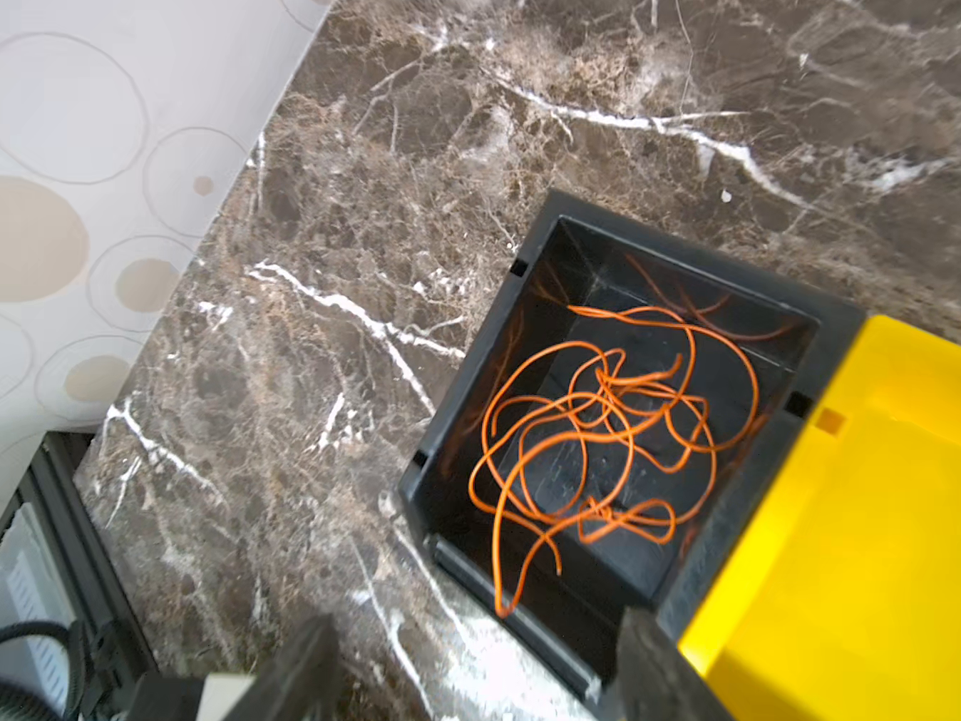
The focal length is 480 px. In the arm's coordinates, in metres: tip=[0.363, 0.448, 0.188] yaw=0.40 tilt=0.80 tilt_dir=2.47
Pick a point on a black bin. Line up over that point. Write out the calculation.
Black bin: pixel (570, 635)
Spot straight below the gripper: (620, 537)
Gap right in the image ≈ -0.018 m
Gap up in the image ≈ -0.036 m
Image right, in the arm's axes = (cos(yaw), sin(yaw)) = (cos(0.40), sin(0.40)) = (0.921, 0.389)
Image up, in the arm's axes = (-sin(yaw), cos(yaw)) = (-0.389, 0.921)
Move = gap right × image right + gap up × image up = -0.018 × (0.921, 0.389) + (-0.036) × (-0.389, 0.921) = (-0.003, -0.040) m
Goal = tip + move = (0.363, 0.448) + (-0.003, -0.040) = (0.360, 0.408) m
Distance to move = √((-0.003)² + (-0.040)²) = 0.040 m
Lined up already (within 0.02 m)? 0.040 ≥ 0.02, so no
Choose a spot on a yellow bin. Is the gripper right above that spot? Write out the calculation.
Yellow bin: pixel (922, 635)
Spot straight below the gripper: (620, 537)
Gap right in the image ≈ 0.113 m
Gap up in the image ≈ -0.030 m
Image right, in the arm's axes = (cos(yaw), sin(yaw)) = (cos(0.40), sin(0.40)) = (0.921, 0.389)
Image up, in the arm's axes = (-sin(yaw), cos(yaw)) = (-0.389, 0.921)
Move = gap right × image right + gap up × image up = 0.113 × (0.921, 0.389) + (-0.030) × (-0.389, 0.921) = (0.116, 0.016) m
Goal = tip + move = (0.363, 0.448) + (0.116, 0.016) = (0.479, 0.464) m
Distance to move = √(0.116² + 0.016²) = 0.117 m
Lined up (within 0.02 m)? 0.117 ≥ 0.02, so no
